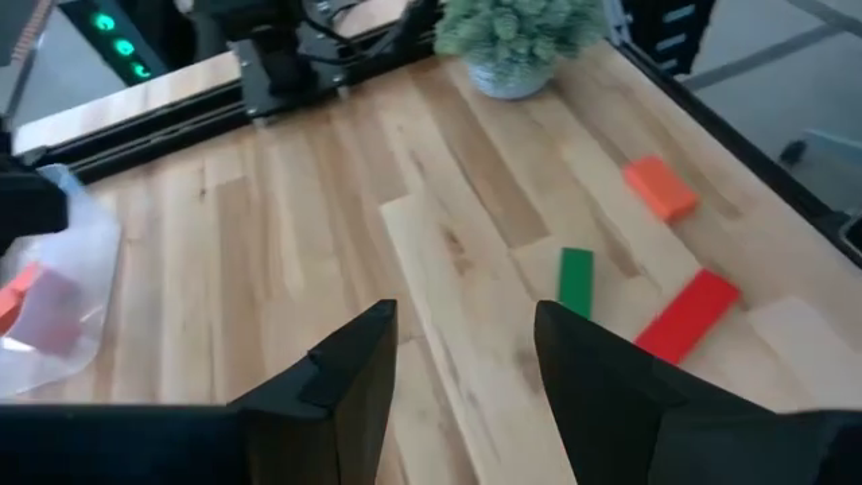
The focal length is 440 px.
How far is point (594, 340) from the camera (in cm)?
8.3
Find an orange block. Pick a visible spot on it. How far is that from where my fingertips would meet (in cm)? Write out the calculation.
Where the fingertips would meet: pixel (474, 323), depth ~ 11.0 cm
Orange block: pixel (660, 186), depth ~ 36.3 cm
Ahead = object depth - fingertip depth = 36.3 - 11.0 = 25.3 cm
Right of the fingertips ~ 18.0 cm
Down from the fingertips ~ -6.9 cm
Total distance = sqrt(ahead**2 + right**2 + down**2) = sqrt(25.3**2 + 18.0**2 + (-6.9)**2) = 31.8 cm
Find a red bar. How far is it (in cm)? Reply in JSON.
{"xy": [687, 313], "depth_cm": 30.3}
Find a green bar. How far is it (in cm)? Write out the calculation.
Position in the image: (575, 282)
Opposite edges: (557, 281), (592, 284)
Apparent size = sqrt((592 - 557)**2 + (284 - 281)**2) = 35 px
Actual size ~ 2.6 cm
Depth = focal length * actual size / apparent size = 440 * 2.6 / 35 = 32.7 cm
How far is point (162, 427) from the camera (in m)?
0.03
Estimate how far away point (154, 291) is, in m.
0.42
